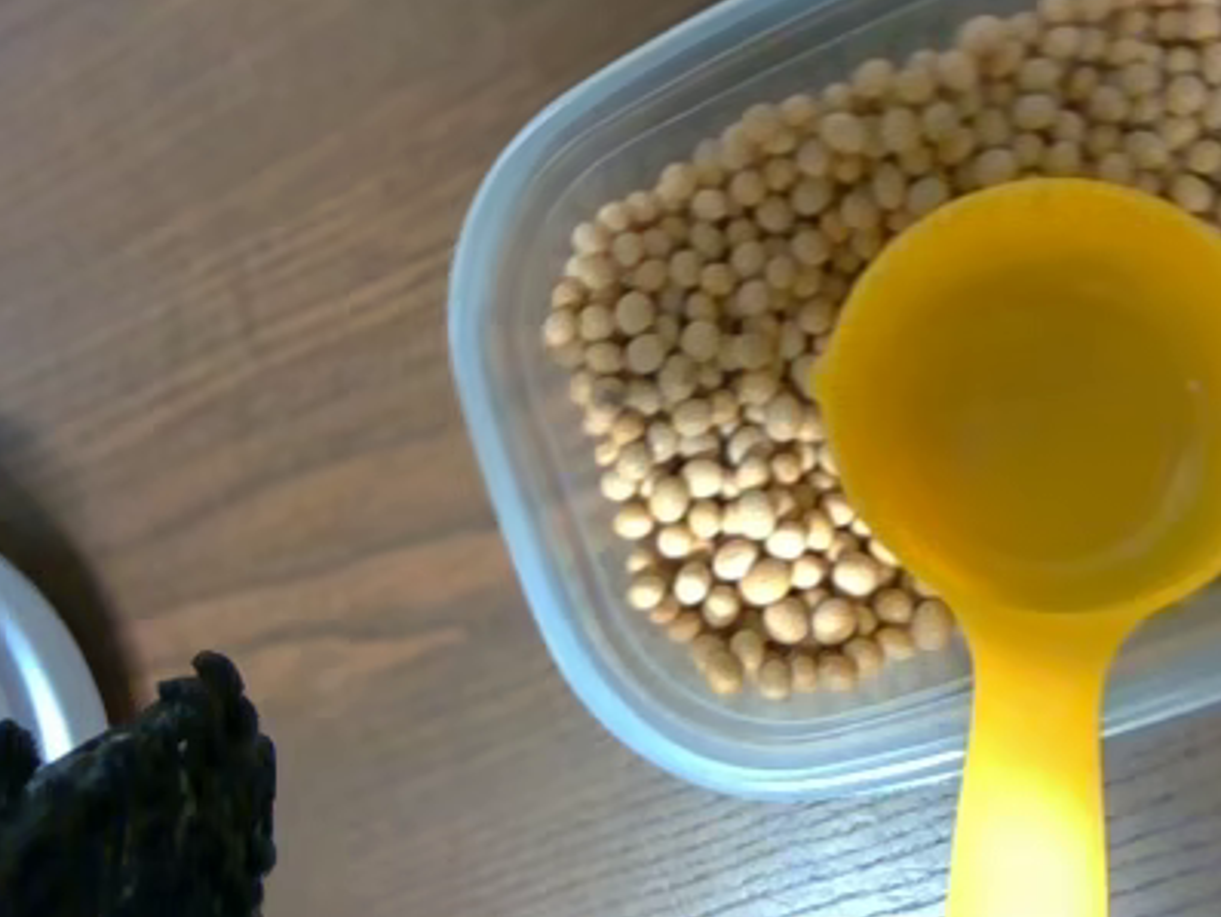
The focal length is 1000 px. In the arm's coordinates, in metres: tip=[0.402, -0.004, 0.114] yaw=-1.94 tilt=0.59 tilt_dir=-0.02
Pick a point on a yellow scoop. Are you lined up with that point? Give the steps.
Yellow scoop: pixel (1072, 403)
Spot straight below the gripper: (829, 644)
Error right in the picture ≈ 0.038 m
Error up in the picture ≈ 0.039 m
Picture right, in the arm's axes = (cos(yaw), sin(yaw)) = (cos(-1.94), sin(-1.94)) = (-0.361, -0.933)
Picture up, in the arm's axes = (-sin(yaw), cos(yaw)) = (0.933, -0.361)
Move = error right × picture right + error up × picture up = 0.038 × (-0.361, -0.933) + 0.039 × (0.933, -0.361) = (0.023, -0.050) m
New position = tip + move = (0.402, -0.004) + (0.023, -0.050) = (0.425, -0.054) m
Distance to move = √(0.023² + (-0.050)²) = 0.055 m
Lined up (within 0.02 m)? 0.055 ≥ 0.02, so no
